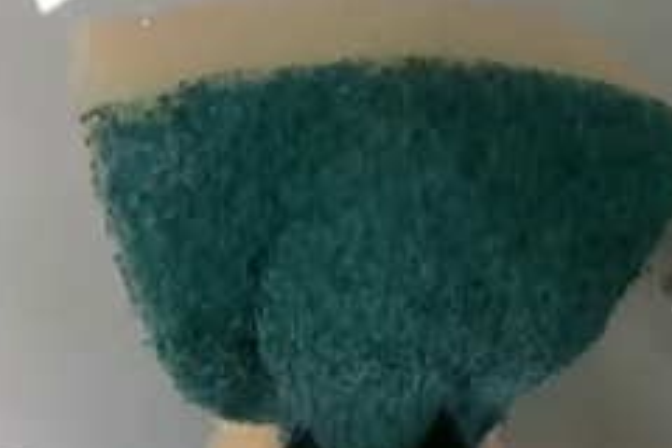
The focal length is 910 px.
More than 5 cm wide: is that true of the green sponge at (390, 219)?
no
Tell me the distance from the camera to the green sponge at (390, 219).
Around 8.8 cm.
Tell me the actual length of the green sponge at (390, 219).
Around 5.3 cm long.
